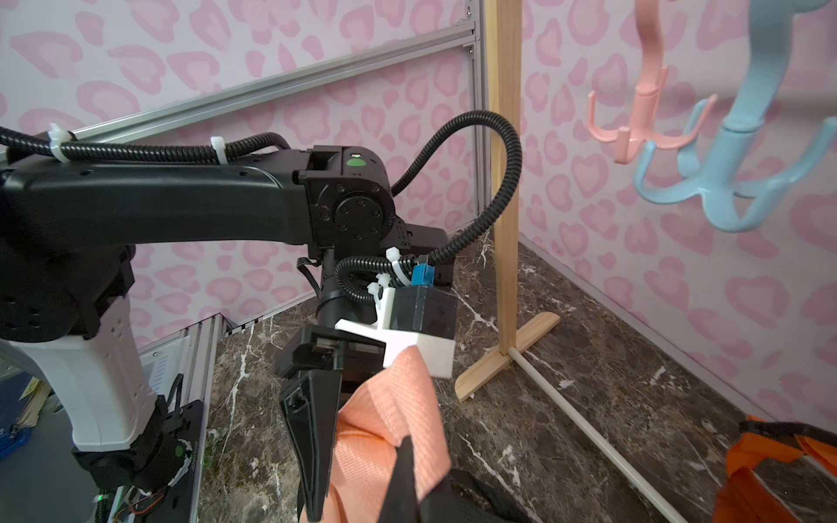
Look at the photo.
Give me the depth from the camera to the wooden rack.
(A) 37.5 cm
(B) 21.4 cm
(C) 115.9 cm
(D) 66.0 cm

B

